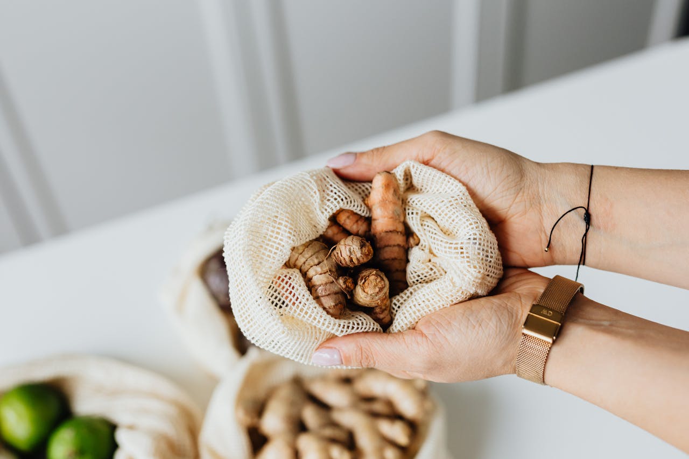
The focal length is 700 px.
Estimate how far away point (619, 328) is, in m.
0.388
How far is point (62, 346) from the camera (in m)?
0.575
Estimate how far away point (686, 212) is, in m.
0.432
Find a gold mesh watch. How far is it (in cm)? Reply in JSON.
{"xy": [543, 328], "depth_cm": 39.0}
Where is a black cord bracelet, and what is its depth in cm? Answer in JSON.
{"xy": [585, 220], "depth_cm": 44.9}
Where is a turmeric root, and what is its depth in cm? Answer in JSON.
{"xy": [389, 230], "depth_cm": 41.3}
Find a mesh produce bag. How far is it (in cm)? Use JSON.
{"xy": [307, 217], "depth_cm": 41.3}
